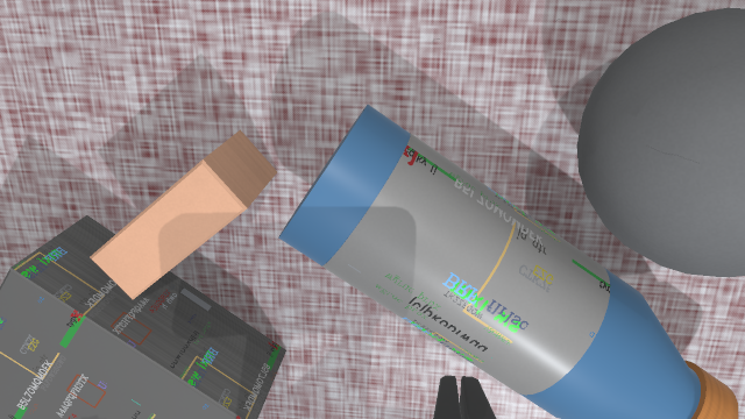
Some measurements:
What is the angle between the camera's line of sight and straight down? approximately 23°
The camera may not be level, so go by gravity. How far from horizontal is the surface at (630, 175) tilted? approximately 50°
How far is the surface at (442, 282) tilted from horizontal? approximately 5°
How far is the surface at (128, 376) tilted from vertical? approximately 90°
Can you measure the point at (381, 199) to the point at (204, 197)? approximately 5.3 centimeters
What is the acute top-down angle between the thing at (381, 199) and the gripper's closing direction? approximately 33°
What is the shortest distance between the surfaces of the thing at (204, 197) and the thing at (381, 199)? approximately 1.2 centimeters
